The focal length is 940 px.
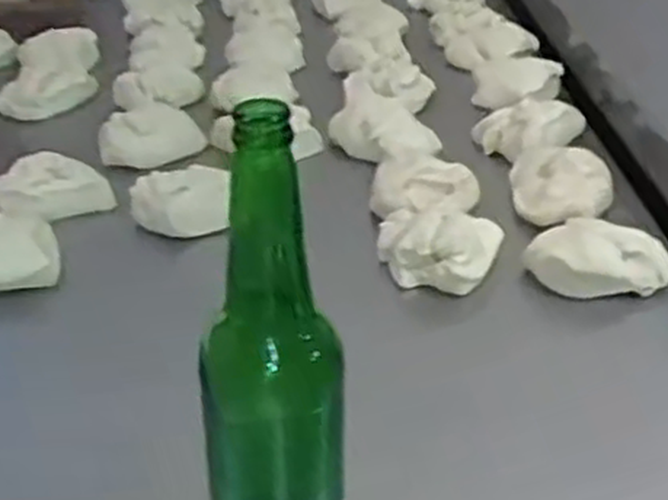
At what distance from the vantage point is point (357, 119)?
97.6 centimetres

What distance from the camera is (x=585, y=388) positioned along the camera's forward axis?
74.5cm

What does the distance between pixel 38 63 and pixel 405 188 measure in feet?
1.62

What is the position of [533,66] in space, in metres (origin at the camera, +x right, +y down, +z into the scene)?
(0.228, -0.211, 1.089)

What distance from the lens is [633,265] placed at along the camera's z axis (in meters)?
0.75

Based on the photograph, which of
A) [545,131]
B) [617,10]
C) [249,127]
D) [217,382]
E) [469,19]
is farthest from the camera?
[617,10]

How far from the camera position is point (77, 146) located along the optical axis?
1.05 m

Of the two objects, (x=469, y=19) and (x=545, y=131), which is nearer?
(x=545, y=131)

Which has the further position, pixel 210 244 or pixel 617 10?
pixel 617 10

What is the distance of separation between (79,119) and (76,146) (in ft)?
0.12

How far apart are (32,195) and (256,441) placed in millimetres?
441

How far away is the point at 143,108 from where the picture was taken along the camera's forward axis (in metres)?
0.97

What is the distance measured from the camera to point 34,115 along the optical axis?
102.2 centimetres

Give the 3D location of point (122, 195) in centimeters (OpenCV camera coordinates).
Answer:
(-19.6, -5.1, 86.6)

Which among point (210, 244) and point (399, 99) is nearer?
point (210, 244)

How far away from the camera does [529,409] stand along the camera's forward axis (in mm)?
743

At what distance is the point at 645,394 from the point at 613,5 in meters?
0.91

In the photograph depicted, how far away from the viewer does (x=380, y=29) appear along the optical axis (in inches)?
44.47

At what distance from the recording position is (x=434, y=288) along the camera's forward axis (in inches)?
30.62

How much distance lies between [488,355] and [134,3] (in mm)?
725

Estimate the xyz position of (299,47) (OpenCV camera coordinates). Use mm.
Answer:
(-43, -252, 1166)

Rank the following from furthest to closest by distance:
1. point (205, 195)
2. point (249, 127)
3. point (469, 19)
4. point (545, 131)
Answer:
point (469, 19)
point (545, 131)
point (205, 195)
point (249, 127)

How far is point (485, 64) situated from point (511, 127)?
16.7cm
